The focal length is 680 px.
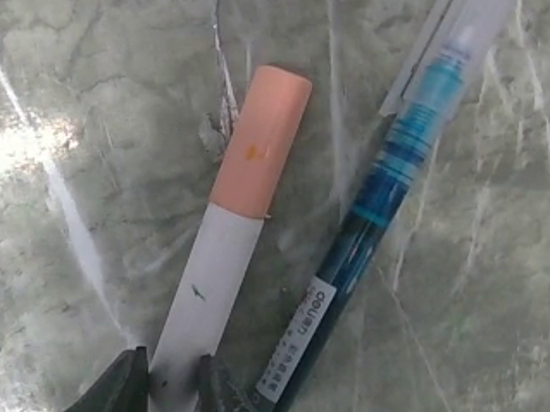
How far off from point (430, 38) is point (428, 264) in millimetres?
51

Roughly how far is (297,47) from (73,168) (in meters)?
0.054

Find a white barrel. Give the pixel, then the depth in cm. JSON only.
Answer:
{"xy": [212, 259], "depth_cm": 14.6}

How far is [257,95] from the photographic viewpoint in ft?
0.469

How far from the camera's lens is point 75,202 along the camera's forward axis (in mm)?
144

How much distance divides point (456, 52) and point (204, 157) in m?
0.060

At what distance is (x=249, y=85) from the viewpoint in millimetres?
149

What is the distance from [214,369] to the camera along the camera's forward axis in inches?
4.98

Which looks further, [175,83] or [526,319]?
[526,319]

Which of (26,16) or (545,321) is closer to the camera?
(26,16)

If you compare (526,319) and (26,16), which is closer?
(26,16)

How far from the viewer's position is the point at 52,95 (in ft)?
0.461

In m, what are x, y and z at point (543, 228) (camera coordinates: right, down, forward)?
(0.064, 0.006, 0.169)

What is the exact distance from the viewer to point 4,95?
13.8cm

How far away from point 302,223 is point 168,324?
38 mm

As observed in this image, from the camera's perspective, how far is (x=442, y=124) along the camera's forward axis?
153 millimetres

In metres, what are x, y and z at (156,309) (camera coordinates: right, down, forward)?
(-0.027, 0.024, 0.152)

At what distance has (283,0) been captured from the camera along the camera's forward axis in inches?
5.82
